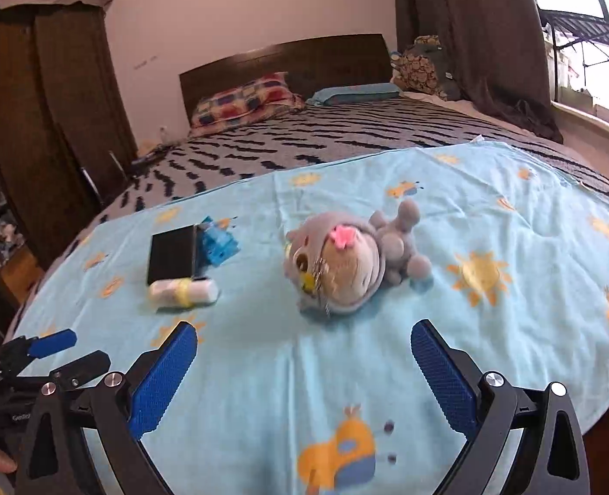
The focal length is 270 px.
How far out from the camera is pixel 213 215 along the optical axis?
43.7cm

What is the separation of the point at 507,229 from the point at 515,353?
0.160 metres

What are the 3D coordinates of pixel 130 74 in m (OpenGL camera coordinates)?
(-1.318, 1.329, -1.389)

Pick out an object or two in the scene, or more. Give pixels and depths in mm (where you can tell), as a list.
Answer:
- wooden wardrobe (43, 131)
- plush toy (346, 265): 179 mm
- bottle (183, 292): 249 mm

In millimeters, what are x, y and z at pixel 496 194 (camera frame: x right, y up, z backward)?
(279, 78, -309)

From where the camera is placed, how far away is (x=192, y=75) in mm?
1451

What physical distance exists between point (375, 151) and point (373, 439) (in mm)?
539

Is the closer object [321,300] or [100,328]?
[321,300]

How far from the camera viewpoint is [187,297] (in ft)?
0.817

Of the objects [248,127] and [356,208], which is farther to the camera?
[248,127]

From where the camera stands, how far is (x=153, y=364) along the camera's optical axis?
71mm

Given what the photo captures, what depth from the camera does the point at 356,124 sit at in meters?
0.841

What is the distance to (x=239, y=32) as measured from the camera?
1.352 meters

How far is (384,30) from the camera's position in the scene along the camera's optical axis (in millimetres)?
1388

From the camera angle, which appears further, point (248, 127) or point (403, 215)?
point (248, 127)

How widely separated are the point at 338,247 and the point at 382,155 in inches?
15.55

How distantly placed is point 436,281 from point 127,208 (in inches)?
29.64

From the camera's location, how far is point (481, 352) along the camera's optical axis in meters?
0.143
